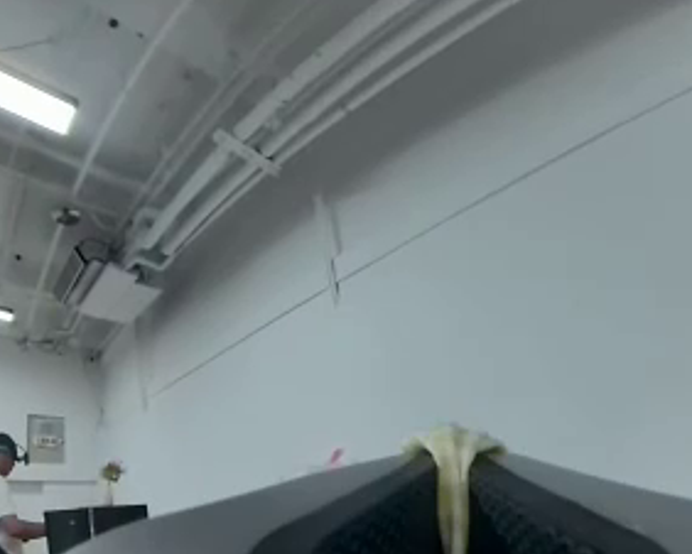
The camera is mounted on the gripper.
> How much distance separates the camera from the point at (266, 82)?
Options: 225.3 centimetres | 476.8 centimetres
225.3 centimetres
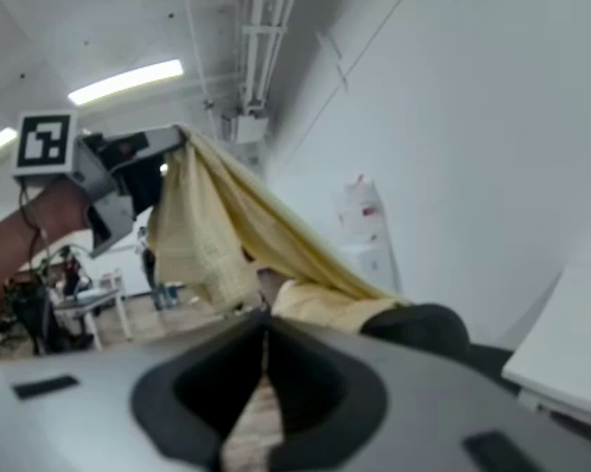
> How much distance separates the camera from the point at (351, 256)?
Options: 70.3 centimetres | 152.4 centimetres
152.4 centimetres
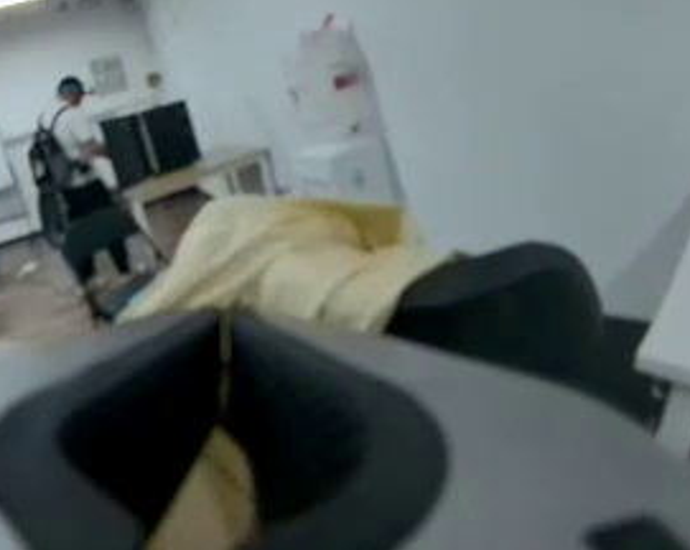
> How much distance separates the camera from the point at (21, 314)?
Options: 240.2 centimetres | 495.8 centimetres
240.2 centimetres
